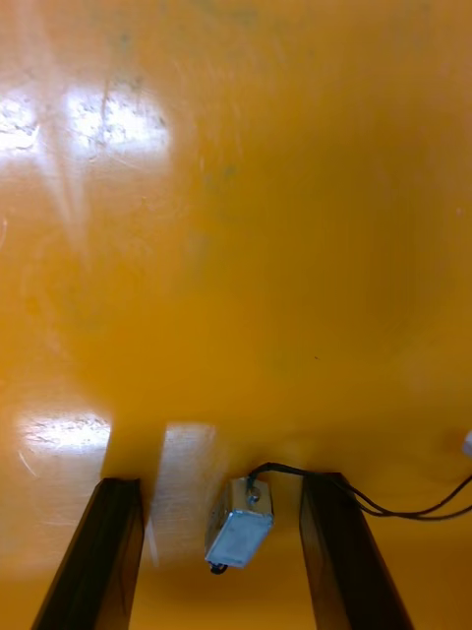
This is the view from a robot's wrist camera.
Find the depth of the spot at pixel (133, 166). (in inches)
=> 2.7in
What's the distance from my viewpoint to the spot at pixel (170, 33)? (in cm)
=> 6.3cm
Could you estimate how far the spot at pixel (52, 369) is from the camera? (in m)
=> 0.084m
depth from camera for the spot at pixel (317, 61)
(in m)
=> 0.064m
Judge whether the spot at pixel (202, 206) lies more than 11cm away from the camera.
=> No
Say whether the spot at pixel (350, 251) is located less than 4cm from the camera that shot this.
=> No
